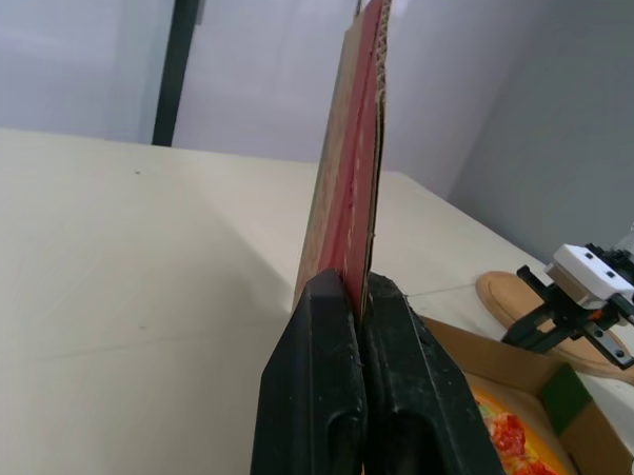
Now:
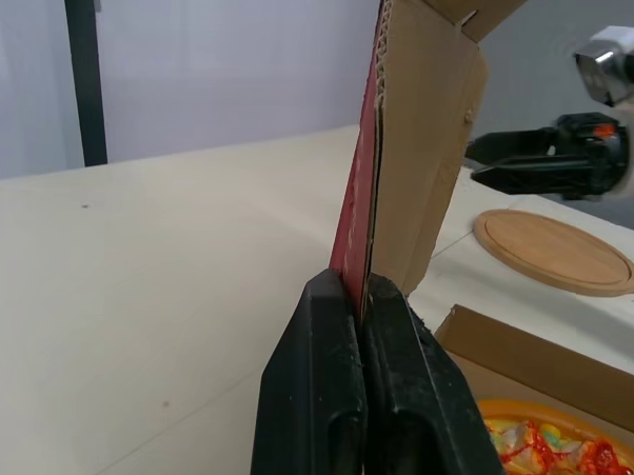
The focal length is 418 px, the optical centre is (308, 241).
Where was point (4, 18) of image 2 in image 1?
[125, 15]
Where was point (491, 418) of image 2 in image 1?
hidden
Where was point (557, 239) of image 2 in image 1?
hidden
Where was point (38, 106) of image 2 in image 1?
[127, 90]
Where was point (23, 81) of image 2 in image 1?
[122, 67]
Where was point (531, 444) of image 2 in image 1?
hidden
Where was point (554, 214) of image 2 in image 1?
hidden
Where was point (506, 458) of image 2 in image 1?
hidden
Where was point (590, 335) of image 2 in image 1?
hidden
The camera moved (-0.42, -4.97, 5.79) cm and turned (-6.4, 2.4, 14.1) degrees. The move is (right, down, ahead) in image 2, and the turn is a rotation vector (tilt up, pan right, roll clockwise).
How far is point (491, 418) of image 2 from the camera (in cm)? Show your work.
Same point in image 1: hidden, so can't triangulate
Depth ≈ 26.2 cm
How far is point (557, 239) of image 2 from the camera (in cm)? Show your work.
Same point in image 1: hidden, so can't triangulate
Depth ≈ 55.8 cm
